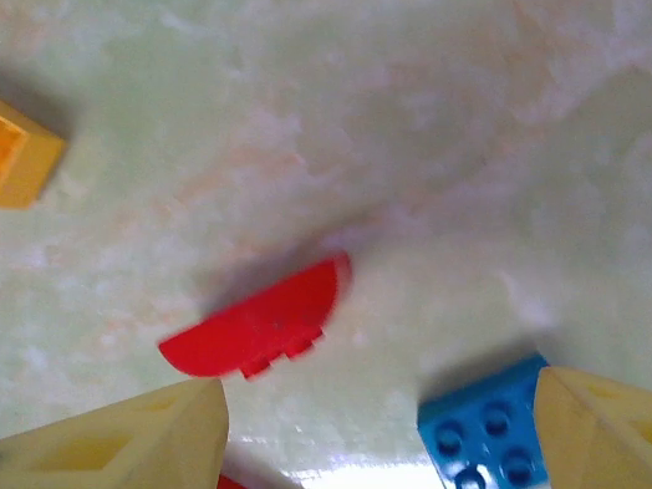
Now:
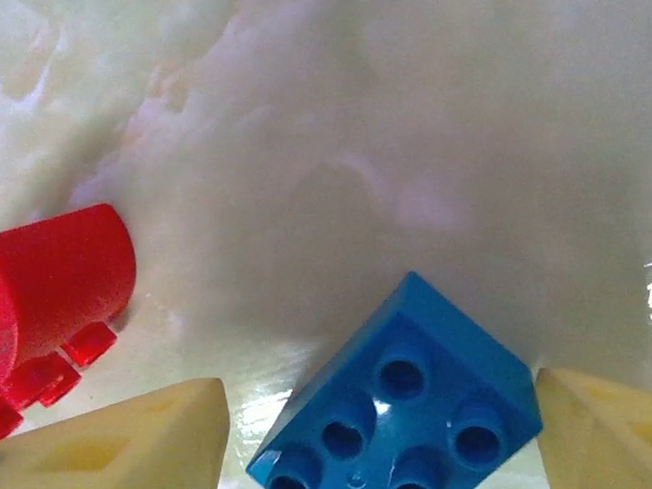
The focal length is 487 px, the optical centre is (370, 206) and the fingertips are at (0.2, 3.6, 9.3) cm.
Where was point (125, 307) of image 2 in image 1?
[329, 317]
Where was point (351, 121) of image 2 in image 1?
[511, 255]
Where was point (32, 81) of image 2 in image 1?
[327, 169]
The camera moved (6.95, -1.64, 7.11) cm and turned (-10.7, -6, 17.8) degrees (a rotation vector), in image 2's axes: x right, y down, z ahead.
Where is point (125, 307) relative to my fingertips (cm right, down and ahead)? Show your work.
Same point in image 1: (329, 317)
Lens distortion: small
Without the rotation = (329, 317) rotated by (10.7, 6, -17.8) degrees = (401, 225)
Disparity in x = 401 - 125 = 276 px
Pixels from centre = 401 - 370 = 31 px
Depth = (focal length * move right - pixels from centre * move ahead) / disparity = (487 * 6.95 - 31 * 7.11) / 276 = (3384.65 - 220.41) / 276 = 3164.24 / 276 = 11.5 cm
Right of the camera = (x - centre x) * depth / focal length = (125 - 370) * 11.5 / 487 = -5.8 cm
Down from the camera = (y - centre y) * depth / focal length = (307 - 206) * 11.5 / 487 = 2.4 cm
From the fingertips = (right, down, depth) - fingertips = (-5.8, 2.4, 11.5) - (0.2, 3.6, 9.3) = (-6.0, -1.2, 2.2) cm
Between the fingers? no
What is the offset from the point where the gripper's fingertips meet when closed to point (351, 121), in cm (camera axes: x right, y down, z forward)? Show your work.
Same point in image 1: (511, 255)
Lens distortion: small
Without the rotation = (511, 255) rotated by (10.7, 6, -17.8) degrees = (563, 110)
Disparity in x = 563 - 351 = 212 px
Pixels from centre = 563 - 370 = 193 px
Depth = (focal length * move right - pixels from centre * move ahead) / disparity = (487 * 6.95 - 193 * 7.11) / 212 = (3384.65 - 1372.23) / 212 = 2012.42 / 212 = 9.5 cm
Right of the camera = (x - centre x) * depth / focal length = (351 - 370) * 9.5 / 487 = -0.4 cm
Down from the camera = (y - centre y) * depth / focal length = (121 - 206) * 9.5 / 487 = -1.7 cm
From the fingertips = (right, down, depth) - fingertips = (-0.4, -1.7, 9.5) - (0.2, 3.6, 9.3) = (-0.6, -5.3, 0.2) cm
Between the fingers? no
